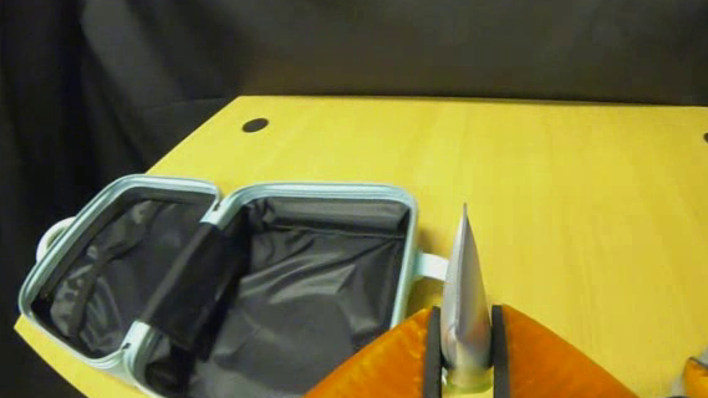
(1) Please compare the point at (488,85) and the open suitcase at (261,285) and say which is nearer to the camera. Answer in a sentence.
Solution: The nearer one is the open suitcase at (261,285).
(2) how far away is the point at (176,343) from the open suitcase at (261,285)
Answer in a sentence.
Solution: That's roughly 5.0 inches.
(3) Does the point at (219,240) lie farther from the camera than the point at (183,203)? (yes/no)
Solution: no
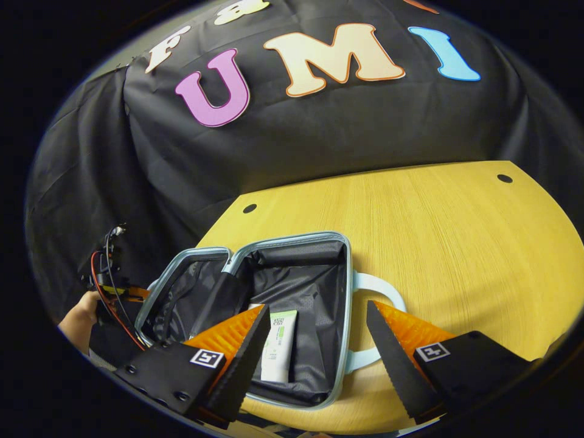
(4) Please compare the open suitcase at (297,273) and the white tube at (278,347) and say which is nearer to the camera. Answer in a sentence.
Solution: The nearer one is the white tube.
(5) how far away is the point at (330,292) from the white tube at (278,347)
Answer in a sentence.
Solution: That's roughly 5.2 inches.
(6) Does the point at (416,213) lie farther from the camera than the point at (196,234)? (yes/no)
Solution: no
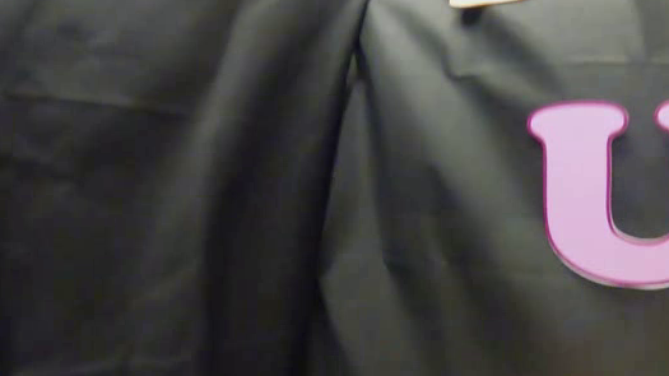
(7) Please compare the point at (294,31) and the point at (207,269) and say which is nearer to the camera. Answer in a sentence.
Solution: The nearer one is the point at (207,269).
(8) how far away is the point at (280,305) from the point at (528,32)
Answer in a sentence.
Solution: That's roughly 26.9 inches.
(9) Does the point at (501,38) lie farther from the camera than the point at (140,80)? (yes/no)
Solution: yes
